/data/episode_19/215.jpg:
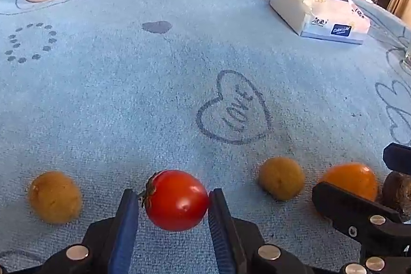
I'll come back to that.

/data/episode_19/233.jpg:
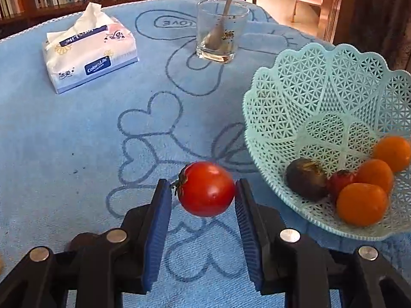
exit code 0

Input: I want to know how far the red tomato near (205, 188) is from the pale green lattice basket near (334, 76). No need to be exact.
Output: 23 cm
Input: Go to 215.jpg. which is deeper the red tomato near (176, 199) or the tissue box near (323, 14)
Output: the tissue box
